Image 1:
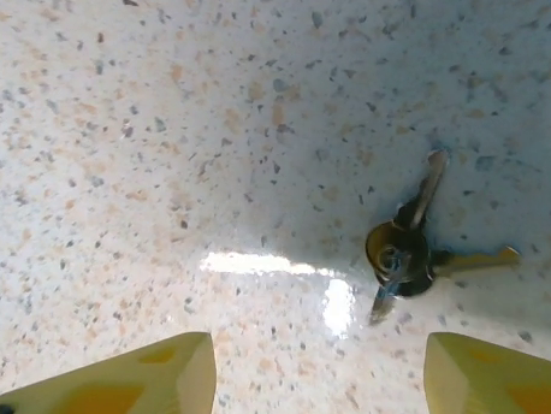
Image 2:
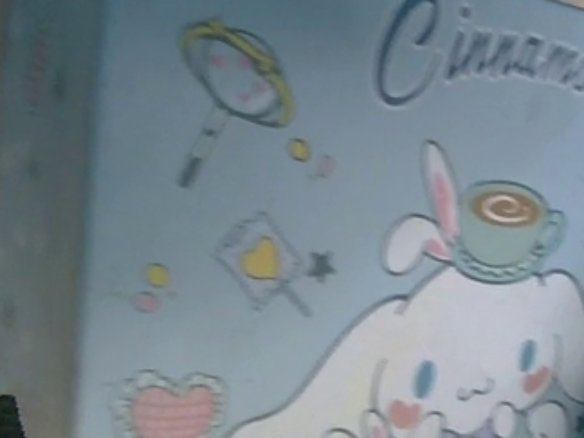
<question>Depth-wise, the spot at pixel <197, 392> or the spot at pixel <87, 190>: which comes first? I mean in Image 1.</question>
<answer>spot at pixel <197, 392></answer>
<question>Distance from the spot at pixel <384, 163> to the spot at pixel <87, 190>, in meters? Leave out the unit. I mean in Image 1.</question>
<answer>0.081</answer>
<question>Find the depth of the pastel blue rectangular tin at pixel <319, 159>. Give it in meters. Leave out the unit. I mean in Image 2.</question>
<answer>0.124</answer>
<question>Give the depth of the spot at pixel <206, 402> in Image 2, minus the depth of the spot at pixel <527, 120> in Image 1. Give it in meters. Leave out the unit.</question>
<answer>0.032</answer>
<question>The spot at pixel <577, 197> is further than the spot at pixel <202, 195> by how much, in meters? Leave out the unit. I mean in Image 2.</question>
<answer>0.054</answer>
